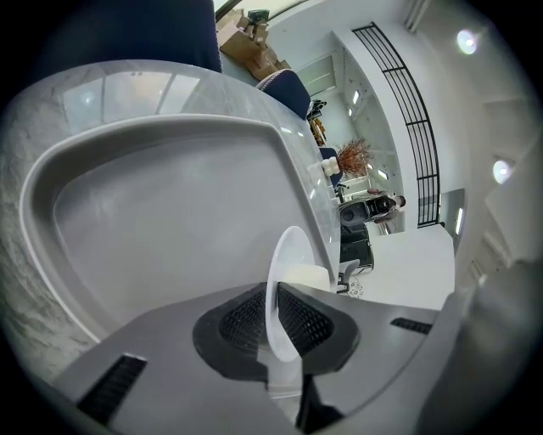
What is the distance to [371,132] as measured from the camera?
3574 millimetres

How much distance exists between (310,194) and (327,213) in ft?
0.55

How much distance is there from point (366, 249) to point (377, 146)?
3.88 metres

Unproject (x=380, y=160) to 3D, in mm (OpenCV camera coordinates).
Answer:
(3949, -2190, 3650)

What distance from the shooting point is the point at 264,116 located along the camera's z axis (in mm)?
223

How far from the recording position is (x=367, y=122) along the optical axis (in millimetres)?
3518

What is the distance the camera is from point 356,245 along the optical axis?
2744 millimetres

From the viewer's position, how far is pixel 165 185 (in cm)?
7.0

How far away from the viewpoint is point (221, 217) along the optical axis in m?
0.10

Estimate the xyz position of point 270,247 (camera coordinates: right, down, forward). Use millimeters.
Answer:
(-3, 32, 144)

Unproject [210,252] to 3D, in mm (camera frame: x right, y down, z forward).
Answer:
(-47, 25, 90)

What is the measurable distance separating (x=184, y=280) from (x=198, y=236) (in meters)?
0.03

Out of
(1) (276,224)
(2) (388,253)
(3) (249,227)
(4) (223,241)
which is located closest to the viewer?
(4) (223,241)

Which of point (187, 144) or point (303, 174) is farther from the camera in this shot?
point (303, 174)

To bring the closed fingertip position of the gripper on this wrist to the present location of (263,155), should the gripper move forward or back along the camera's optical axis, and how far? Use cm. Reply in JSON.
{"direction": "forward", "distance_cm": 5.4}

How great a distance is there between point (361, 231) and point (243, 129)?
12.066 feet

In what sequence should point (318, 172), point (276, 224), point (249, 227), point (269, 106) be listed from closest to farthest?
1. point (249, 227)
2. point (276, 224)
3. point (269, 106)
4. point (318, 172)

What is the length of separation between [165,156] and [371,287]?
3464 mm

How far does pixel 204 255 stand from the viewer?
0.09 metres

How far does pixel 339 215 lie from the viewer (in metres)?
0.78

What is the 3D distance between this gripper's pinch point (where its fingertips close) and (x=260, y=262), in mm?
29

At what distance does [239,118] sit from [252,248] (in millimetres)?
134

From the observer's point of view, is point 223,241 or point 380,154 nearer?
point 223,241

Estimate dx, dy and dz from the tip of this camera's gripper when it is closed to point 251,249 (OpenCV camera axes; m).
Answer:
(-0.029, -0.024, 0.013)

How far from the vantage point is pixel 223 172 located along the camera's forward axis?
0.364ft

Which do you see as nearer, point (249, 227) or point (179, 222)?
point (179, 222)

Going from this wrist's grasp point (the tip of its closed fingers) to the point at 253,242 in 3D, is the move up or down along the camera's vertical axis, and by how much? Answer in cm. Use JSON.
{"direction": "up", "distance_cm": 3.0}
